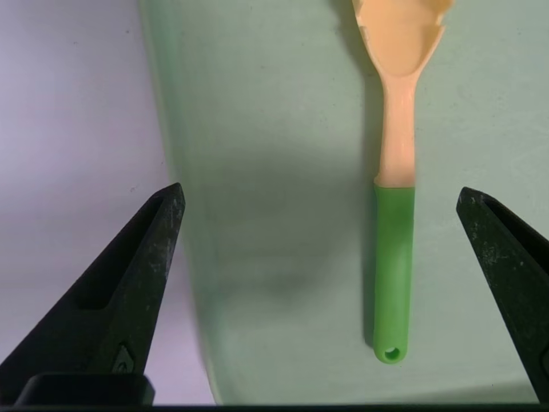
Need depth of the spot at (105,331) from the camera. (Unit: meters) That's 0.070 m.
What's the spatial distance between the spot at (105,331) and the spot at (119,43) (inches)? It comes to 4.7 in.
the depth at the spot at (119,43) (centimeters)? 14.6 cm from the camera.
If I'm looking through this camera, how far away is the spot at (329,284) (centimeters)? Depth: 15.6 cm.
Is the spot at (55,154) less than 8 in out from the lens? yes
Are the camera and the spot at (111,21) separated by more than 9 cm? yes
